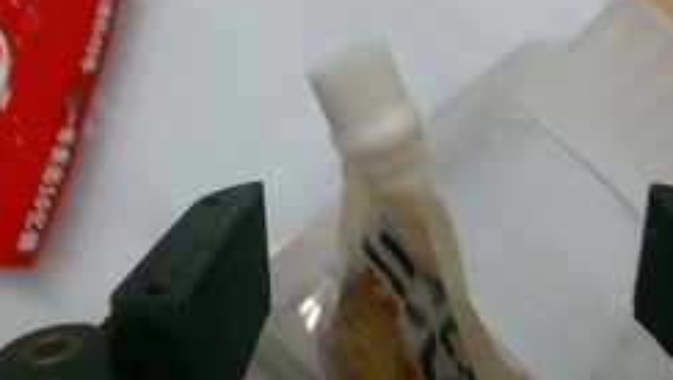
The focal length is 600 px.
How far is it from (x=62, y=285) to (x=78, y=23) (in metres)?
0.123

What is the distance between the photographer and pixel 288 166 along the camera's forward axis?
28.6 cm

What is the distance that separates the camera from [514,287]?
0.273 m

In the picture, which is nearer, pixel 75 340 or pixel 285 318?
pixel 75 340

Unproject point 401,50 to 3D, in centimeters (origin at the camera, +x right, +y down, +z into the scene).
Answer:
(3.6, -7.5, 32.0)

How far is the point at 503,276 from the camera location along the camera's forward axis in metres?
0.274

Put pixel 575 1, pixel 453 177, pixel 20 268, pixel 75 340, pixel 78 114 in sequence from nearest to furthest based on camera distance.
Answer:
pixel 75 340 → pixel 20 268 → pixel 78 114 → pixel 453 177 → pixel 575 1

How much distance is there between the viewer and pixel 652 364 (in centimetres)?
25.7

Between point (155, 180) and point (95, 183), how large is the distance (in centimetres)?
2.5

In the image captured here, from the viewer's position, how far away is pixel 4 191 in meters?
0.258

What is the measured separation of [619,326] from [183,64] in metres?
0.245

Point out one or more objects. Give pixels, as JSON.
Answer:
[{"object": "spouted pouch", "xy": [412, 315]}]

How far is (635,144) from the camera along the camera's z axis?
27.5 cm

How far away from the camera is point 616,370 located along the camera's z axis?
26.0 cm

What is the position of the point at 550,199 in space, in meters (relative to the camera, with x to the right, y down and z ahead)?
(0.108, 0.005, 0.292)

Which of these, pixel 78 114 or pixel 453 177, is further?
pixel 453 177

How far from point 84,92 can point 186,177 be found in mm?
57

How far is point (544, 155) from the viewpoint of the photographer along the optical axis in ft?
0.990
